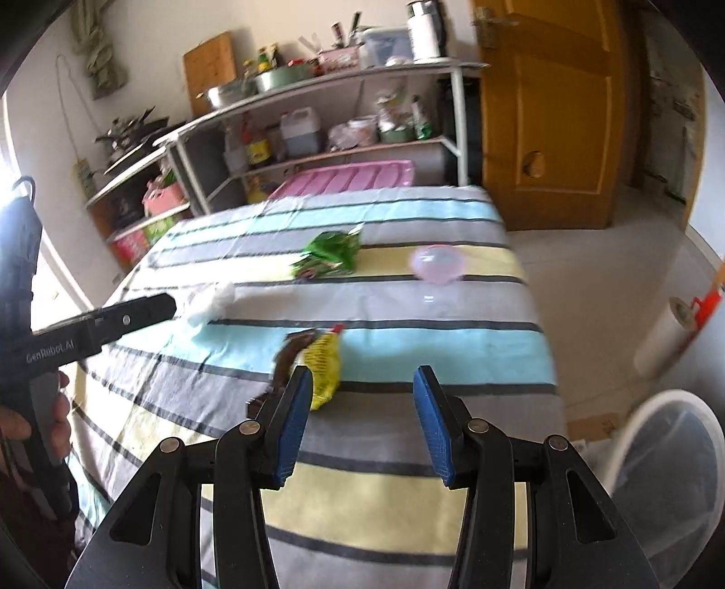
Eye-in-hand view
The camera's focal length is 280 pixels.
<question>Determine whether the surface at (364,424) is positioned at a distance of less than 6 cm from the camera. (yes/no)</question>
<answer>No</answer>
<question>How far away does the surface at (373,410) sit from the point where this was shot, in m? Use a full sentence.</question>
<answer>Looking through the camera, the surface at (373,410) is about 0.159 m away.</answer>
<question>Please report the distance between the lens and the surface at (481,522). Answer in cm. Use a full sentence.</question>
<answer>The camera is separated from the surface at (481,522) by 4.2 cm.</answer>
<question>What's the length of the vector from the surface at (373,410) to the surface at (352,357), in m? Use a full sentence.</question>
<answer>The straight-line distance between the surface at (373,410) and the surface at (352,357) is 0.042 m.</answer>
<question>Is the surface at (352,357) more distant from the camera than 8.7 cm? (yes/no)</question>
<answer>Yes</answer>
